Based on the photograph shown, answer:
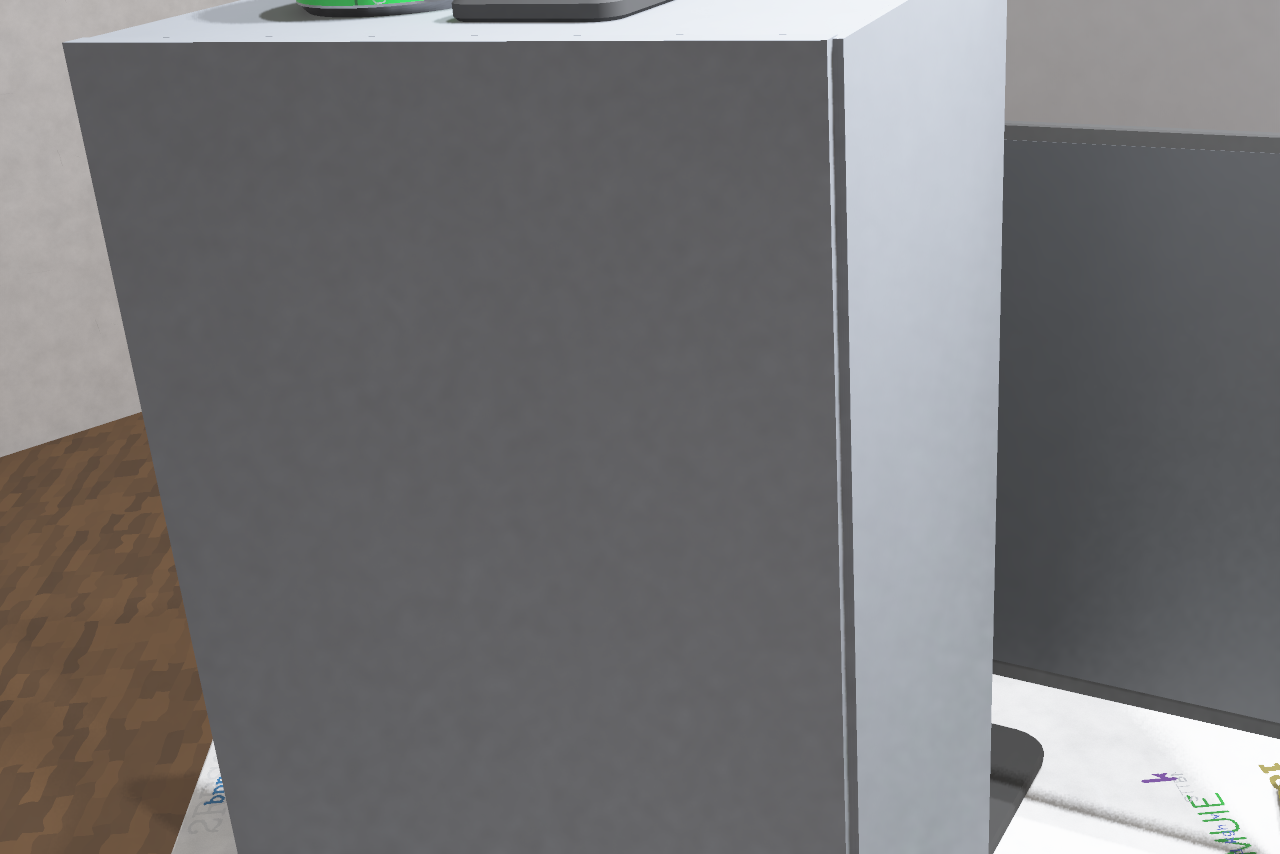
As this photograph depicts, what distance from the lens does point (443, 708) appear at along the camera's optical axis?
637 millimetres

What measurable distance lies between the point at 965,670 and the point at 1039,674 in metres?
0.231

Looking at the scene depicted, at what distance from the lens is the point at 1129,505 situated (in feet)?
2.896

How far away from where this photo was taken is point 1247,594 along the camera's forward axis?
866mm

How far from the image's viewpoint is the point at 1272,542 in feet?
2.780

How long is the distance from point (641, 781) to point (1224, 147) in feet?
1.472

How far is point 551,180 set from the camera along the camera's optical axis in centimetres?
51.8

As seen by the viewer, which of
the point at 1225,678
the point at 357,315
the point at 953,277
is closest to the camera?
the point at 357,315

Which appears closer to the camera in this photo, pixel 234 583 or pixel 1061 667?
pixel 234 583

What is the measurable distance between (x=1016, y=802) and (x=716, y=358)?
607 millimetres

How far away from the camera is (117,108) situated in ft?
1.913

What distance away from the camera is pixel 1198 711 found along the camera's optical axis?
910 millimetres

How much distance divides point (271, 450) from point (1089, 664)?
1.796 feet

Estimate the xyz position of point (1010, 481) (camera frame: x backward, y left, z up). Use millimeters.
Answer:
(-916, -223, -33)

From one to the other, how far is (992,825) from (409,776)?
1.567 ft

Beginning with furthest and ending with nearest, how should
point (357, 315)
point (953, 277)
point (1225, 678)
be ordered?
1. point (1225, 678)
2. point (953, 277)
3. point (357, 315)

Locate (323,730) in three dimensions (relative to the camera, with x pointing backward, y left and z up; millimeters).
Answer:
(-673, 140, -134)

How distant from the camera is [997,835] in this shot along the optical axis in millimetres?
983

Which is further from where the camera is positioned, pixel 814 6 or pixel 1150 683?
pixel 1150 683

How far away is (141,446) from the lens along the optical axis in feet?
11.235

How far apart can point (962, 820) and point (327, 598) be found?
13.89 inches

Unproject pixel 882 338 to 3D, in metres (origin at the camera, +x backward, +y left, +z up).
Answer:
(-0.541, -0.086, 0.031)

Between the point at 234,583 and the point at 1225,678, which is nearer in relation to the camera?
the point at 234,583
